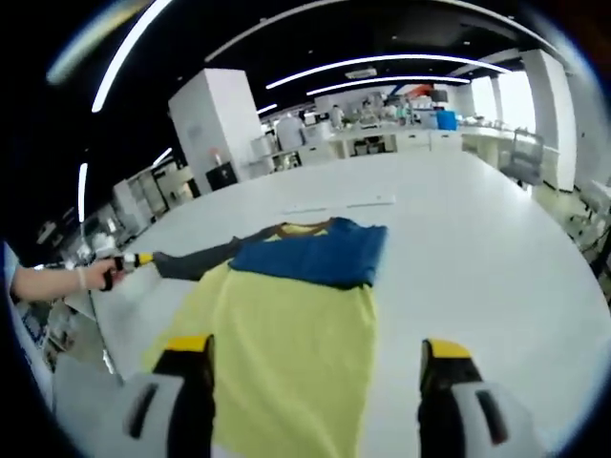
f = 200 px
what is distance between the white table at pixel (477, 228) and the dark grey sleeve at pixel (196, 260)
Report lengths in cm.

66.1 centimeters.

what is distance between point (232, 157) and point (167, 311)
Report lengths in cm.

275.2 centimeters.

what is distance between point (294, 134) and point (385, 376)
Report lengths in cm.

257.0 centimeters.

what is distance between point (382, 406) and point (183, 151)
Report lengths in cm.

382.7 centimeters.

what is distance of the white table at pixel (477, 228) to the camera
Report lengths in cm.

29.1 centimeters.

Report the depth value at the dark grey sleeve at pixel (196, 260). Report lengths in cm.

47.2 centimeters.

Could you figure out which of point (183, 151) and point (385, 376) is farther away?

Point (183, 151).

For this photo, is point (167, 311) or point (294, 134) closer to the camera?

Point (167, 311).

